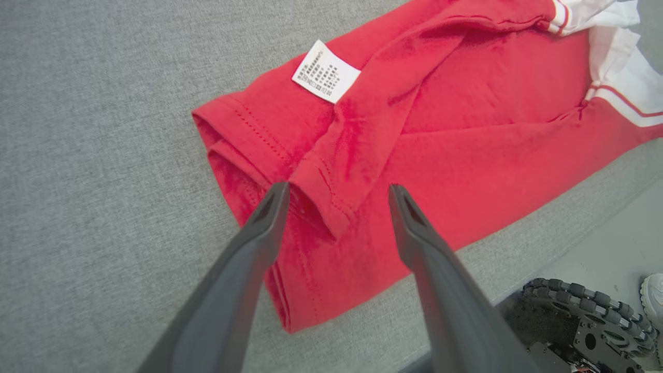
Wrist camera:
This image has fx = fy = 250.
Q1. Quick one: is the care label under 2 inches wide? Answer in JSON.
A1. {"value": true}

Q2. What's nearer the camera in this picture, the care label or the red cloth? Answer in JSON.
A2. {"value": "care label"}

